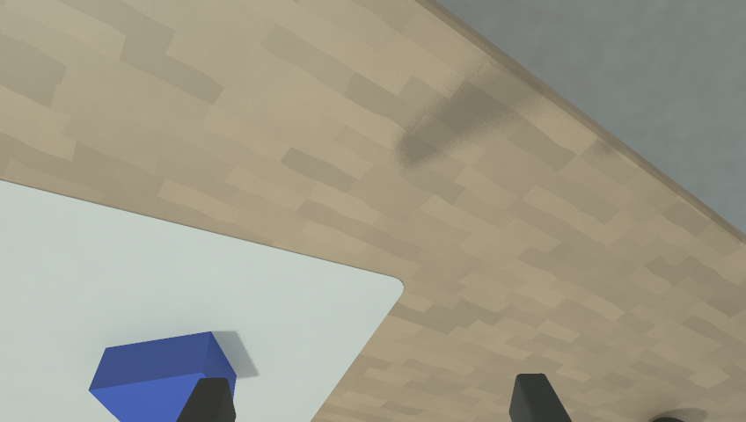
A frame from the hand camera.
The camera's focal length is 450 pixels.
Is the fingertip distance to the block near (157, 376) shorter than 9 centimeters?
No
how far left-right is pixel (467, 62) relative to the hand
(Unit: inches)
1.5 inches right, more or less.
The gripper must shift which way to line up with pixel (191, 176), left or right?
Confirmed: left.
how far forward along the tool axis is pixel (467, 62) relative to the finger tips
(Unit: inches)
Roughly 4.1 inches ahead of the tips.
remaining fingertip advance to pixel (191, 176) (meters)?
It's 0.101 meters.
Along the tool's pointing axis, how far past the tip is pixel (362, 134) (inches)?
About 4.1 inches along the axis.
